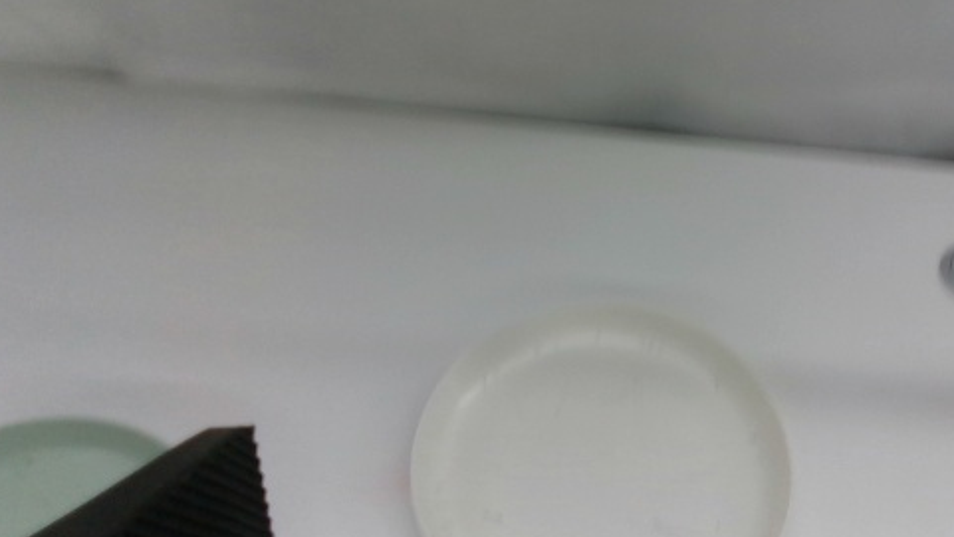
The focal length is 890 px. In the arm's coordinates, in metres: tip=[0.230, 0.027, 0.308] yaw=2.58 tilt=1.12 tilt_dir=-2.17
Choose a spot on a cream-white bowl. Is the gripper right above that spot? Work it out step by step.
Cream-white bowl: pixel (601, 450)
Where the gripper would land: below the picture
Offset right in the picture ≈ 0.014 m
Offset up in the picture ≈ 0.179 m
Picture right, in the arm's axes = (cos(yaw), sin(yaw)) = (cos(2.58), sin(2.58)) = (-0.846, 0.533)
Picture up, in the arm's axes = (-sin(yaw), cos(yaw)) = (-0.533, -0.846)
Move = offset right * picture right + offset up * picture up = 0.014 * (-0.846, 0.533) + 0.179 * (-0.533, -0.846) = (-0.107, -0.144) m
New position = tip + move = (0.230, 0.027) + (-0.107, -0.144) = (0.123, -0.117) m
Length of the move = sqrt((-0.107)^2 + (-0.144)^2) = 0.179 m
Lined up (within 0.02 m)? 0.179 >= 0.02, so no
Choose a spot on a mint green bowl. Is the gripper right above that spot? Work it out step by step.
Mint green bowl: pixel (58, 460)
Where the gripper would land: below the picture
Offset right in the picture ≈ -0.249 m
Offset up in the picture ≈ 0.165 m
Picture right, in the arm's axes = (cos(yaw), sin(yaw)) = (cos(2.58), sin(2.58)) = (-0.846, 0.533)
Picture up, in the arm's axes = (-sin(yaw), cos(yaw)) = (-0.533, -0.846)
Move = offset right * picture right + offset up * picture up = -0.249 * (-0.846, 0.533) + 0.165 * (-0.533, -0.846) = (0.123, -0.272) m
New position = tip + move = (0.230, 0.027) + (0.123, -0.272) = (0.353, -0.245) m
Length of the move = sqrt(0.123^2 + (-0.272)^2) = 0.299 m
Lined up (within 0.02 m)? 0.299 >= 0.02, so no
